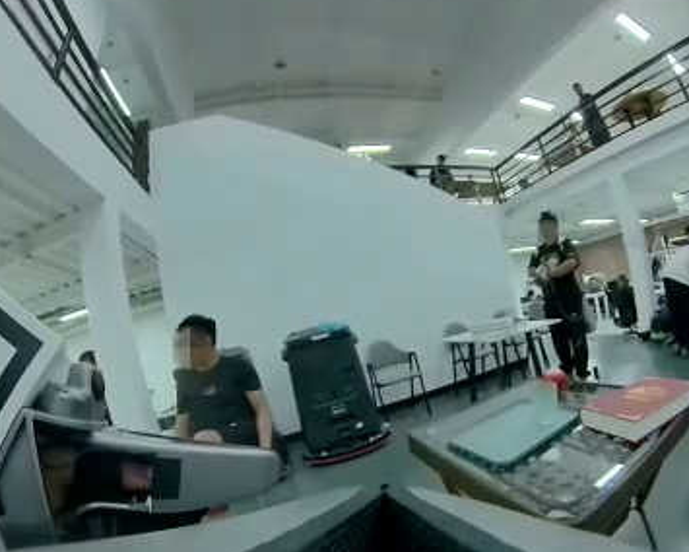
Which is farther away in this picture, point column 523, row 446 or point column 453, row 327?
Point column 453, row 327.
Which is farther away in this picture, point column 191, row 391 or point column 404, row 185?
Point column 404, row 185.
Which is farther away in this picture, point column 435, row 123 or point column 618, row 201?
Point column 435, row 123.
What's the range from the camera to point column 495, row 422?
0.69m.
Work out how far point column 435, row 123 is from point column 191, row 391.
8.14m.
Please give distance of point column 523, row 446 from point column 453, row 327.
2.83m.
How far is it from point column 404, row 185 over to point column 495, row 422?
3.21m.
